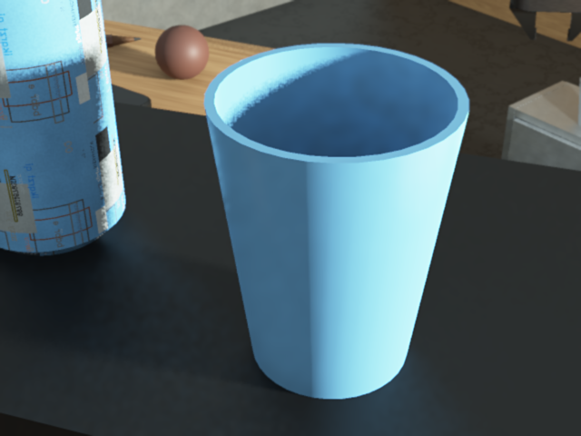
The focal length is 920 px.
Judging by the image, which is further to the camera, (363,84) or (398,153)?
(363,84)

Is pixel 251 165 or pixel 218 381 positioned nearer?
pixel 251 165

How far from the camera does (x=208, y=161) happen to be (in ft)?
1.37

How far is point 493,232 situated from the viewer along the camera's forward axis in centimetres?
37.1

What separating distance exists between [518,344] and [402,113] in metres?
0.09

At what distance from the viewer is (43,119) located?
32.1cm

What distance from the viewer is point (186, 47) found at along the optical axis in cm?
65.8

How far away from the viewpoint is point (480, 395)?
0.29 m

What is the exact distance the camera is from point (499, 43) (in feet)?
12.80

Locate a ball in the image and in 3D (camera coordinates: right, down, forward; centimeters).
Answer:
(182, 52), at (-7.8, -11.9, 65.8)

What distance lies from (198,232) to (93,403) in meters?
0.10

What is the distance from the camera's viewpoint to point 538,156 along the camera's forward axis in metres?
1.96

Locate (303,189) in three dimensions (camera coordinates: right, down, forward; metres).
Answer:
(0.003, -0.007, 0.239)

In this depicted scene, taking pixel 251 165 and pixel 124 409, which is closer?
pixel 251 165

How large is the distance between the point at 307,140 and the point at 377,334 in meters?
0.07

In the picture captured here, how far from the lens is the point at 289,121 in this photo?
300 mm

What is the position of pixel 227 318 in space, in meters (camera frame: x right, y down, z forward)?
(-0.022, 0.036, 0.327)

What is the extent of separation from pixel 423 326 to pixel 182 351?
8.5cm
